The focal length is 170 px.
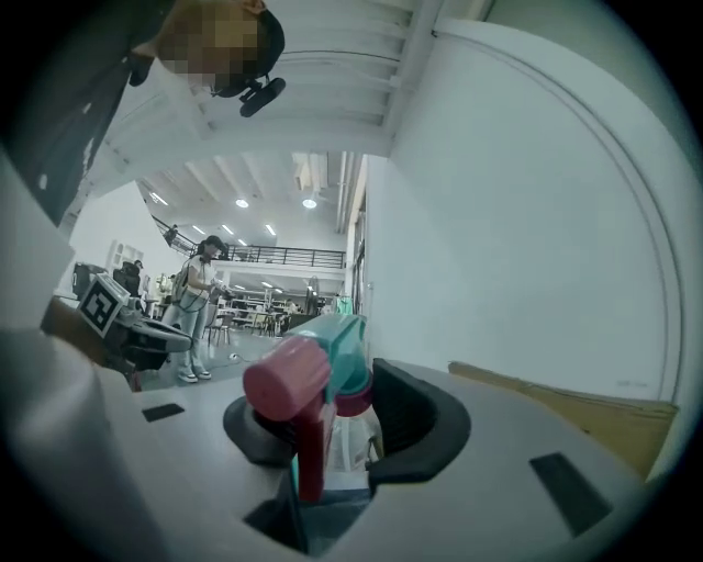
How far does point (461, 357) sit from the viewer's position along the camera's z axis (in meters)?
0.48

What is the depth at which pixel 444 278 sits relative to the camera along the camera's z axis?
646mm

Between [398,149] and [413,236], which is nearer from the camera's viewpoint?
[413,236]

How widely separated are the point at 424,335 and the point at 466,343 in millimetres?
277

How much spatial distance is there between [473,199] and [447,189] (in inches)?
7.38

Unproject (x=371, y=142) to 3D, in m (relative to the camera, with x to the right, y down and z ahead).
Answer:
(0.209, -1.270, 1.307)

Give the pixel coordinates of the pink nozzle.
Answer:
(288, 380)

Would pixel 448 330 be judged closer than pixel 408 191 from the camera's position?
Yes

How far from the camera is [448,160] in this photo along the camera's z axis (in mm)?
604

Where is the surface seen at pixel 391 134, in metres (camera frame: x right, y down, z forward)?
(0.395, -1.344, 1.261)

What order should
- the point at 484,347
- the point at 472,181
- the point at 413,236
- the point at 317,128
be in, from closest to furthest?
the point at 484,347, the point at 472,181, the point at 413,236, the point at 317,128

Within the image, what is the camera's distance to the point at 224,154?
130.0 centimetres

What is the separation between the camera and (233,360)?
7.049 feet

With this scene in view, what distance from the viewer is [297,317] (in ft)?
4.17

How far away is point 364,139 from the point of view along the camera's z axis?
129.3cm

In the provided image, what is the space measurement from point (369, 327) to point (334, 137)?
200.8cm

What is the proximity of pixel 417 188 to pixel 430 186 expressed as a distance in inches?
5.81

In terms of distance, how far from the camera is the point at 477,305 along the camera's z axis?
456 mm
